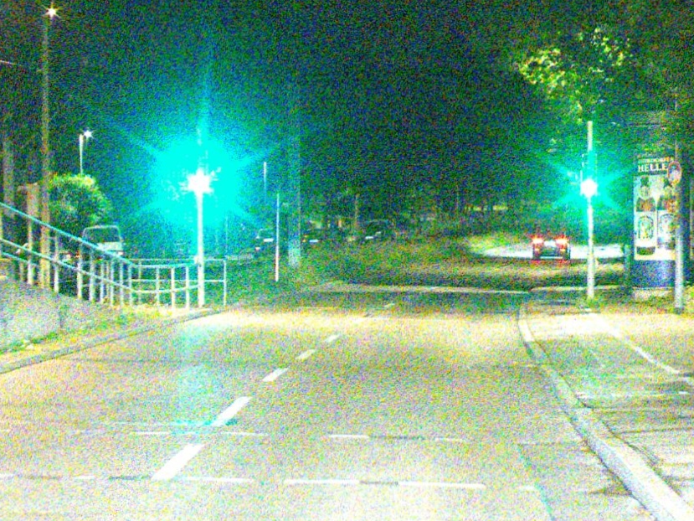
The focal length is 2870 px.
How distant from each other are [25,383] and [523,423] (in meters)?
6.56

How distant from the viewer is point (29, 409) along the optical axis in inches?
983

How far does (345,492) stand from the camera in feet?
56.8

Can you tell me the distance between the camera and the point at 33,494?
16.9 meters

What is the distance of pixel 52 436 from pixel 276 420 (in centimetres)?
287

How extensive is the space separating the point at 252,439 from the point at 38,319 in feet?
43.7

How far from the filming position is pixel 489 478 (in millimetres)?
18554

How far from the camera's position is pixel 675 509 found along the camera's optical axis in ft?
53.0

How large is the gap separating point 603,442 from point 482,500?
513 centimetres

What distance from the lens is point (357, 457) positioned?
2003 cm

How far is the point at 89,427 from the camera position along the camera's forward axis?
890 inches

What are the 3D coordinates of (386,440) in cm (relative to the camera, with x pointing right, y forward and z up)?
(30, 2192, -136)

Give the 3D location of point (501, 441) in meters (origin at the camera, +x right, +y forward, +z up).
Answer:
(1.19, 22.11, -1.39)

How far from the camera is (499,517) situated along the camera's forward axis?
1605 cm

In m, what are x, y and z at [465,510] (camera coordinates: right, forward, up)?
(0.67, 16.29, -1.41)

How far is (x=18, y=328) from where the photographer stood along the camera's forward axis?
33684 millimetres

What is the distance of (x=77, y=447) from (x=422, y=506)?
4693 millimetres
